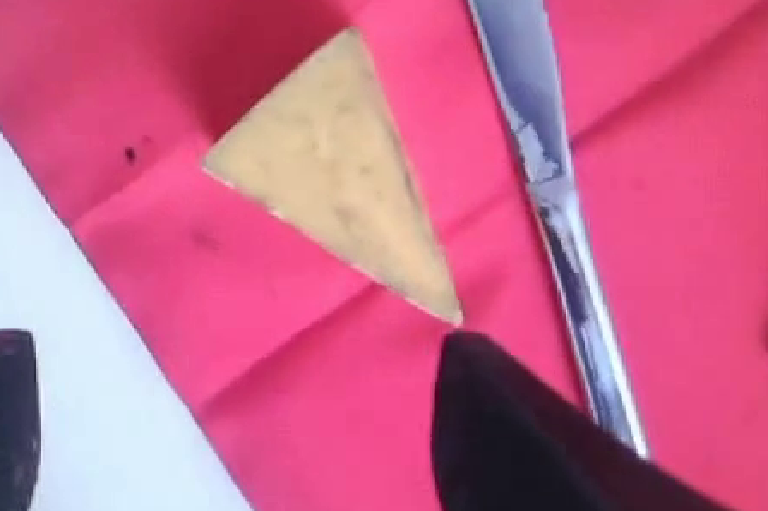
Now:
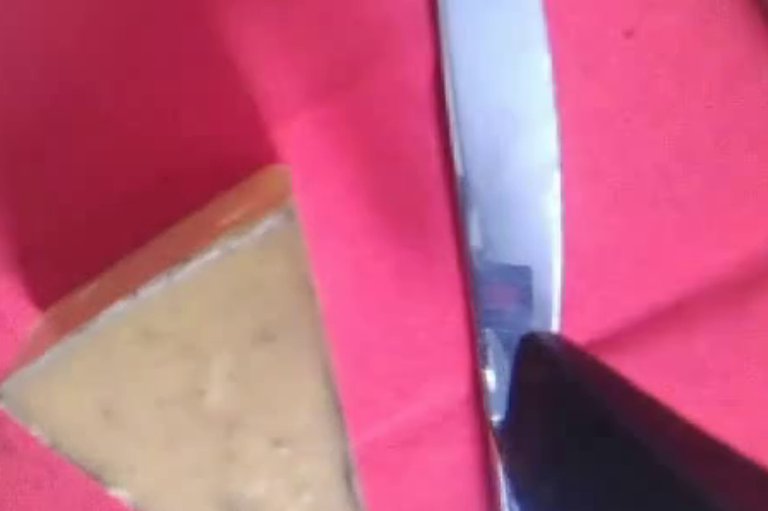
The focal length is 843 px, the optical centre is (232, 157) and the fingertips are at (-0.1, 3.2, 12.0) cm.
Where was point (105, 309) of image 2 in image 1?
[253, 106]
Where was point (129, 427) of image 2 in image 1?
[276, 172]
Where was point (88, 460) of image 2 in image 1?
[257, 194]
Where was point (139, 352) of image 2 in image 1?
[275, 127]
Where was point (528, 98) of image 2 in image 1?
out of view
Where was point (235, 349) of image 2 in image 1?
[330, 118]
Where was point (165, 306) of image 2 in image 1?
[286, 97]
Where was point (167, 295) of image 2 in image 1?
[286, 90]
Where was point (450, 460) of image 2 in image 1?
[503, 218]
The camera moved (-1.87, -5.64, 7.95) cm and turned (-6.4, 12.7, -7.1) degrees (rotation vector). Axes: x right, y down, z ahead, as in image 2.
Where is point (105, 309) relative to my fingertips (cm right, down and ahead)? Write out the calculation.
Same point in image 1: (253, 106)
Lens distortion: small
Without the rotation = (253, 106) rotated by (6.4, -12.7, 7.1) degrees = (76, 0)
Disparity in y = 0 − 309 = -309 px
Pixels from centre = 0 − 157 = -157 px
Depth = (focal length × move down − pixels from centre × move ahead) ÷ disparity = (843 × (-5.64) − (-157) × 7.95) ÷ (-309) = (-4754.52 − (-1248.15)) ÷ (-309) = -3506.37 ÷ (-309) = 11.3 cm
Right of the camera = (x − centre x) × depth ÷ focal length = (105 − 232) × 11.3 ÷ 843 = -1.7 cm
Down from the camera = (y − centre y) × depth ÷ focal length = (309 − 157) × 11.3 ÷ 843 = 2.0 cm
From the fingertips = (right, down, depth) − fingertips = (-1.7, 2.0, 11.3) − (-0.1, 3.2, 12.0) = (-1.6, -1.2, -0.7) cm
Would the fingertips close on that exact spot? maybe
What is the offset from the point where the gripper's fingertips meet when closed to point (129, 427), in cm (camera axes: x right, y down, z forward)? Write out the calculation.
Same point in image 1: (276, 172)
Lens distortion: small
Without the rotation = (276, 172) rotated by (6.4, -12.7, 7.1) degrees = (91, 71)
Disparity in y = 71 − 427 = -356 px
Pixels from centre = 71 − 157 = -86 px
Depth = (focal length × move down − pixels from centre × move ahead) ÷ disparity = (843 × (-5.64) − (-86) × 7.95) ÷ (-356) = (-4754.52 − (-683.7)) ÷ (-356) = -4070.82 ÷ (-356) = 11.4 cm
Right of the camera = (x − centre x) × depth ÷ focal length = (129 − 232) × 11.4 ÷ 843 = -1.4 cm
Down from the camera = (y − centre y) × depth ÷ focal length = (427 − 157) × 11.4 ÷ 843 = 3.7 cm
From the fingertips = (right, down, depth) − fingertips = (-1.4, 3.7, 11.4) − (-0.1, 3.2, 12.0) = (-1.3, 0.5, -0.6) cm
Would the fingertips close on that exact spot? yes
